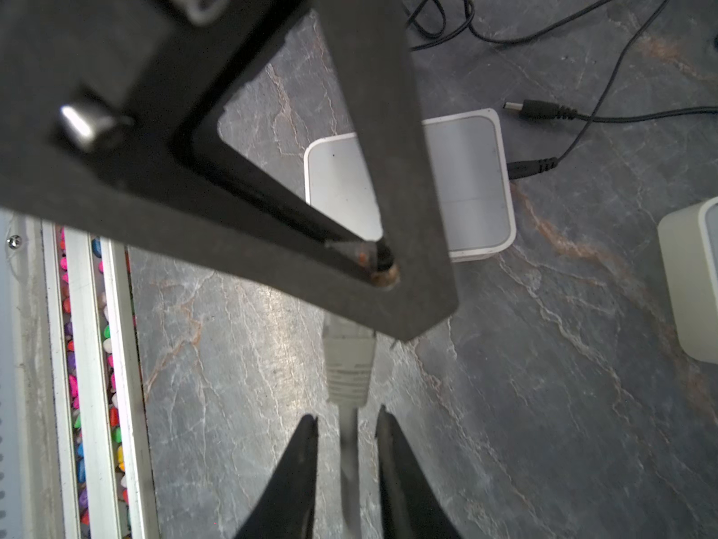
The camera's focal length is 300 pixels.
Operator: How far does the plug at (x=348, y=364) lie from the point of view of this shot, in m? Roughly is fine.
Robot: 0.08 metres
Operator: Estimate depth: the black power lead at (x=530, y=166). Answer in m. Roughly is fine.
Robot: 0.17 metres
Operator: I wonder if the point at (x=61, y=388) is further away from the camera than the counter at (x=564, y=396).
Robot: Yes
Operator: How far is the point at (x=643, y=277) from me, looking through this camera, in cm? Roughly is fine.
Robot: 16 centimetres
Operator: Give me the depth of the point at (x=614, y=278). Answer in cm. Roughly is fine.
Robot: 16 centimetres
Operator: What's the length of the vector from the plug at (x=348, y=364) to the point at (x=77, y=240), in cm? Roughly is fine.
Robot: 25 centimetres
